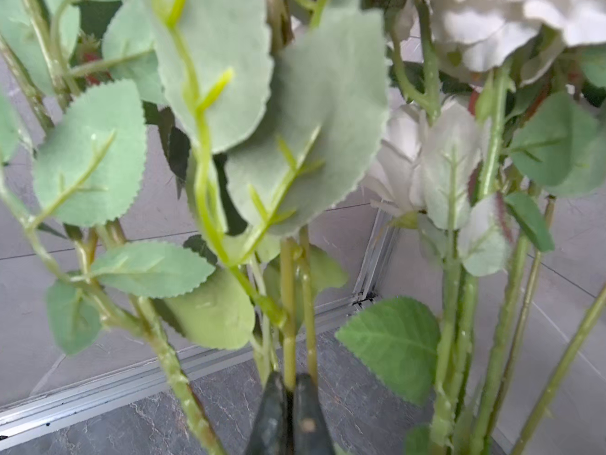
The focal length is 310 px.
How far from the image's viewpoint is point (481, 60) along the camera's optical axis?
0.101m

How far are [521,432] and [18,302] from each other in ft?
1.615

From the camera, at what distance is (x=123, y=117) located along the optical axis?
8.0cm

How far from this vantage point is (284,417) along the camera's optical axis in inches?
2.97

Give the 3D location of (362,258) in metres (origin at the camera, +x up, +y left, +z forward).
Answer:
(-0.057, -0.117, 0.620)

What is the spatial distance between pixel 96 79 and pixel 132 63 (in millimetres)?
13

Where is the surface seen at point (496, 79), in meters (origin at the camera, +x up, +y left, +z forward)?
(0.047, -0.066, 0.105)

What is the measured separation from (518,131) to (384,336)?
0.278ft

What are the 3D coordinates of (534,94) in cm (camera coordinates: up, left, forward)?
(4.5, -8.3, 11.0)

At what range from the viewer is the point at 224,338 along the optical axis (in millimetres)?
111

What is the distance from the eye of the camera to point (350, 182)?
0.067 metres

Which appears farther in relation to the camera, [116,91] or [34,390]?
[34,390]

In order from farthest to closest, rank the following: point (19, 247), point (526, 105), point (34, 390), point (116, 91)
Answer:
point (34, 390), point (19, 247), point (526, 105), point (116, 91)

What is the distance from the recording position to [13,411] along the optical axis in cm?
40.7

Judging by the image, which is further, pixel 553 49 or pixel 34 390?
pixel 34 390

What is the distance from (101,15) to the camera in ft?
0.295

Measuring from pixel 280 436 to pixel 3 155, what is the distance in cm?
10.3

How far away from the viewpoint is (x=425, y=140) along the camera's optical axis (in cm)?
11.9

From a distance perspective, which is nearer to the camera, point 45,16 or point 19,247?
point 45,16

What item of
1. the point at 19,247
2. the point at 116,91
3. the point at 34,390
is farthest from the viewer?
the point at 34,390

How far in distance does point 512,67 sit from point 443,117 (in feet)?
0.085

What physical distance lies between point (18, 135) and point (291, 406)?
105 mm

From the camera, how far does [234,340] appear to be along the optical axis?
111 mm
